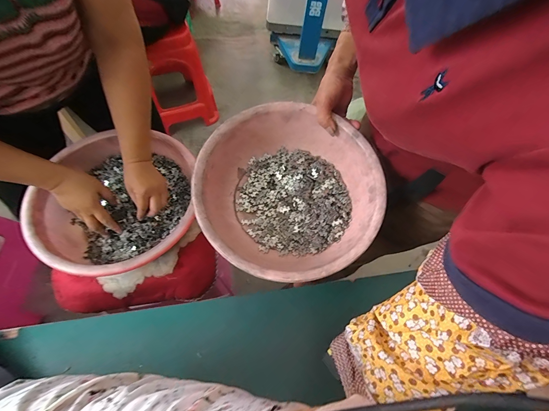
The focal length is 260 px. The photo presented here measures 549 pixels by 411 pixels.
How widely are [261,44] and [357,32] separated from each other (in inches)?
63.36

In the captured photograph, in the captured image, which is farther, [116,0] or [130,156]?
[130,156]

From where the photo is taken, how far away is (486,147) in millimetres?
163

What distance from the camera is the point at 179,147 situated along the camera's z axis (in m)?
0.62

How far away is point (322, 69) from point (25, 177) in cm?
151.1

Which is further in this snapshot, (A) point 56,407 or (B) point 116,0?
(B) point 116,0

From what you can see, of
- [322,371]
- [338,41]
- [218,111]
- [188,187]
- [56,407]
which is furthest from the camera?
[218,111]

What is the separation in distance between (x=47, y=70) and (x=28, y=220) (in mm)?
289

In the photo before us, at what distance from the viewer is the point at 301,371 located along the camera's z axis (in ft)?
1.25

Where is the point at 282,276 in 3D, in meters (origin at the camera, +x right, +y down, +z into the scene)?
(0.011, 0.097, 0.361)

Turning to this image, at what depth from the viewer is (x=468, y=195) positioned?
35.8 cm

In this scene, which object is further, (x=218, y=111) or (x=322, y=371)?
(x=218, y=111)

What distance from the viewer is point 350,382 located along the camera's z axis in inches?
10.86

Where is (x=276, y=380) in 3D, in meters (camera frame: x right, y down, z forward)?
(0.003, 0.247, 0.372)

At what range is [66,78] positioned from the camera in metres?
0.44

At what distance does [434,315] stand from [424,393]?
6.4 cm

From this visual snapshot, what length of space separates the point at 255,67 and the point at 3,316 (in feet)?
5.19

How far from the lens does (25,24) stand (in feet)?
1.07

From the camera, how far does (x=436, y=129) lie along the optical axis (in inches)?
7.58

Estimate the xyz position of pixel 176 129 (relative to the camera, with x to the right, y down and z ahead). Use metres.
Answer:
(-0.508, -0.397, 1.355)

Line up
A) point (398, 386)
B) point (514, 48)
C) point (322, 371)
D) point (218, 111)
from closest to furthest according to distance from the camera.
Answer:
point (514, 48) < point (398, 386) < point (322, 371) < point (218, 111)

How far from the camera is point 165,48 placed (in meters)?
1.00

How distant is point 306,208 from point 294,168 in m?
0.08
